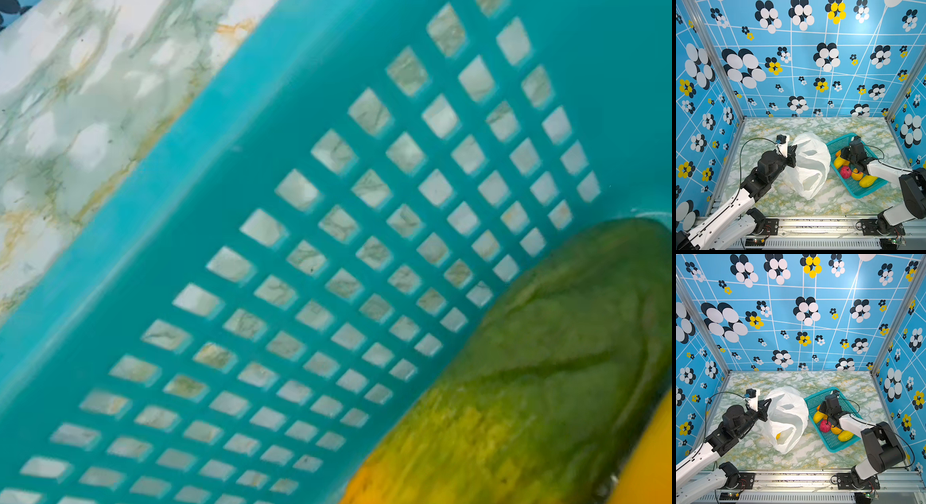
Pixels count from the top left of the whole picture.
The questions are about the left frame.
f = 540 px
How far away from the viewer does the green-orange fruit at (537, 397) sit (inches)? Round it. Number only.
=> 5
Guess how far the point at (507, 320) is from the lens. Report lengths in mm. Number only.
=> 130
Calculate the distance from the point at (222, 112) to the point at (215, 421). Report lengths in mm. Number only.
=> 76
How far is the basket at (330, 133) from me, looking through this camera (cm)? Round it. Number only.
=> 11
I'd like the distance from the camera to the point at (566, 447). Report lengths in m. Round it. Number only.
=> 0.12
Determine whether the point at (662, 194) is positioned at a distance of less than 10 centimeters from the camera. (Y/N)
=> N.
